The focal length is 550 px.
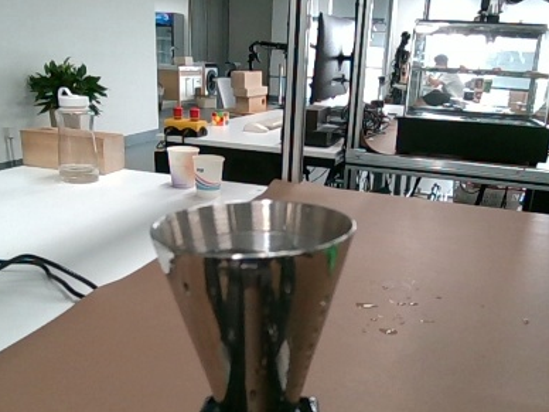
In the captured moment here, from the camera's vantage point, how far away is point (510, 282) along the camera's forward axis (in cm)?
77.1

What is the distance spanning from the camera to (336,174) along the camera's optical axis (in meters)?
1.932

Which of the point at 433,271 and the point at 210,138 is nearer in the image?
the point at 433,271

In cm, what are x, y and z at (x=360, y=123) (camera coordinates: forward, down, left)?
(195.1, -28.8, -30.3)

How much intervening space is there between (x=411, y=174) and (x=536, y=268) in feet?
3.282

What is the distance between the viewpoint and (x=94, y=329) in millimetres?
596

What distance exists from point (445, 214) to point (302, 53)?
0.478 m

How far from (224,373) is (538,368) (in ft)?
1.710

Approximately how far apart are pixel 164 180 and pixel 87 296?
0.696 m

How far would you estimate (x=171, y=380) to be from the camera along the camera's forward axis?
50.6 cm

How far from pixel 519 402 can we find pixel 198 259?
1.565 ft

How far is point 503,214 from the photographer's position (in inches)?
45.03

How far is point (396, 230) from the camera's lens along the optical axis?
100.0cm

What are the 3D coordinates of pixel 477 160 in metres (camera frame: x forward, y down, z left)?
(1.794, -0.148, -0.670)

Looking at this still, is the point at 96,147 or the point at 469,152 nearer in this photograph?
the point at 96,147

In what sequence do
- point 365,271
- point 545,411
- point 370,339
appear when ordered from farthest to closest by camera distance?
point 365,271 → point 370,339 → point 545,411

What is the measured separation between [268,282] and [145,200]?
1.082 metres

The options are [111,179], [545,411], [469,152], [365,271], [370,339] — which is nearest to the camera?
[545,411]

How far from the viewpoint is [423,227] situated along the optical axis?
1026 mm

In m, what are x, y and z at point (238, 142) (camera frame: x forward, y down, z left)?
(1.988, -0.225, 0.128)

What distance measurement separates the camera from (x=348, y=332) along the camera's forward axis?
0.610 meters

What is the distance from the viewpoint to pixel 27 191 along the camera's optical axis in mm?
1199

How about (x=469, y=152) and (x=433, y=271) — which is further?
(x=469, y=152)
